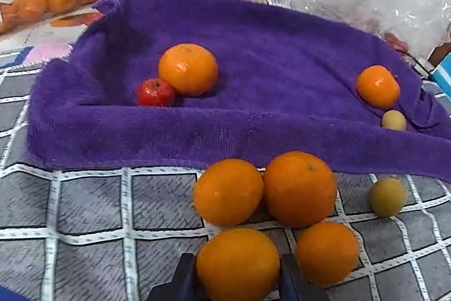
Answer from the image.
How wide does the mandarin at [300, 195] measure? Reply in plain English. 3.9 cm
How far is the purple cloth at [289, 69] from me, looking through this camera? Reply in plain English. The purple cloth at [289, 69] sits about 25.3 cm away.
i need the depth for the mandarin at [300, 195]
Reply in plain English. About 14.0 cm from the camera.
